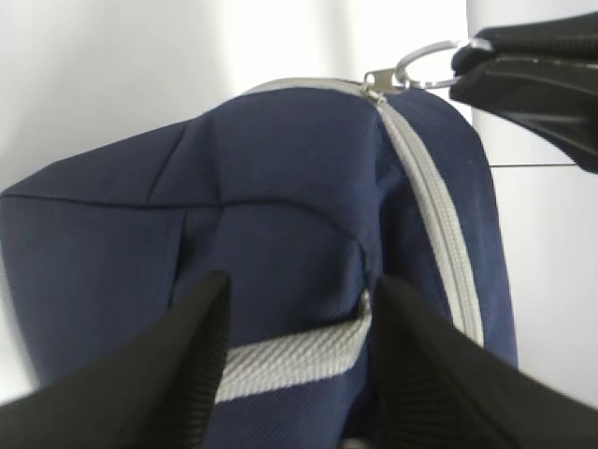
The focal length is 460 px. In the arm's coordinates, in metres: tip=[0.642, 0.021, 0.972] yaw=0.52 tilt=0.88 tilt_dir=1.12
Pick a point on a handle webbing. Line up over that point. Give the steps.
Handle webbing: at (291, 366)
Going straight down, the gripper lands at: (271, 323)
Gap right in the image ≈ 0.001 m
Gap up in the image ≈ -0.011 m
Image right, in the arm's axes = (cos(yaw), sin(yaw)) = (cos(0.52), sin(0.52)) = (0.868, 0.497)
Image up, in the arm's axes = (-sin(yaw), cos(yaw)) = (-0.497, 0.868)
Move = gap right × image right + gap up × image up = 0.001 × (0.868, 0.497) + (-0.011) × (-0.497, 0.868) = (0.006, -0.009) m
Goal = tip + move = (0.642, 0.021) + (0.006, -0.009) = (0.648, 0.012) m
Length of the move = √(0.006² + (-0.009)²) = 0.011 m
Lined up before the move (within 0.02 m)? 0.011 < 0.02, so yes
